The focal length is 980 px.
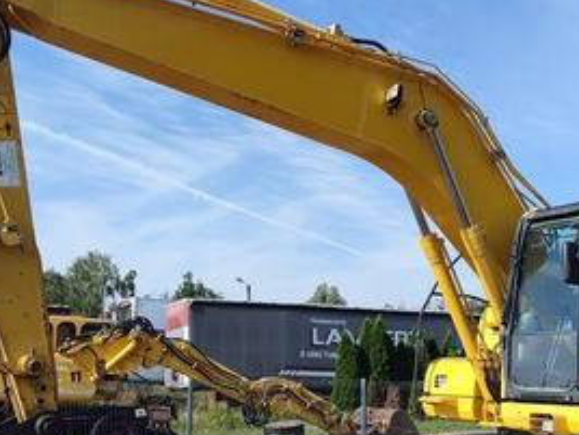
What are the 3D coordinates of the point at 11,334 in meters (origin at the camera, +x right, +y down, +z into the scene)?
(-1.84, 0.79, 6.75)

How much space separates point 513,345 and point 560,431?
0.96 metres

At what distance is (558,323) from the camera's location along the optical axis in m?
7.79

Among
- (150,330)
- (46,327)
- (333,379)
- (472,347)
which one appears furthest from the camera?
(333,379)

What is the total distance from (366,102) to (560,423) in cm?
311

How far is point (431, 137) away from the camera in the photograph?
28.1ft

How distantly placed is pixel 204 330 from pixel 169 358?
12446 mm

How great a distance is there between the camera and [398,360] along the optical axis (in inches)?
1146

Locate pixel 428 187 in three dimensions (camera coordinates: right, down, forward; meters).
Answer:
(1.23, -0.27, 8.62)

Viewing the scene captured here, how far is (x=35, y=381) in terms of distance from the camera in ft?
22.0

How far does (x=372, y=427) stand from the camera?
18078 millimetres

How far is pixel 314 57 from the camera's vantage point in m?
8.22

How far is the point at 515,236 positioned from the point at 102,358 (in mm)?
11687

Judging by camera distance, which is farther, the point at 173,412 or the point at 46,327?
the point at 173,412

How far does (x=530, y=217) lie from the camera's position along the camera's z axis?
27.5 feet

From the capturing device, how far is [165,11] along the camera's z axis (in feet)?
25.1

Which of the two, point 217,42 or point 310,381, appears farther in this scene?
point 310,381

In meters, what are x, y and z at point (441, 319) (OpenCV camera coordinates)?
(5.51, 3.67, 35.10)

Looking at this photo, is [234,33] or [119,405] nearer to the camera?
[234,33]

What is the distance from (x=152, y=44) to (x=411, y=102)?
2.30 meters

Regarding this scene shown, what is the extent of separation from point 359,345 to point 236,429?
5.98 m

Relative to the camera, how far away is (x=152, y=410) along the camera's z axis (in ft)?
65.8

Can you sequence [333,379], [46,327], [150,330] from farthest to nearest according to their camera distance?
[333,379]
[150,330]
[46,327]
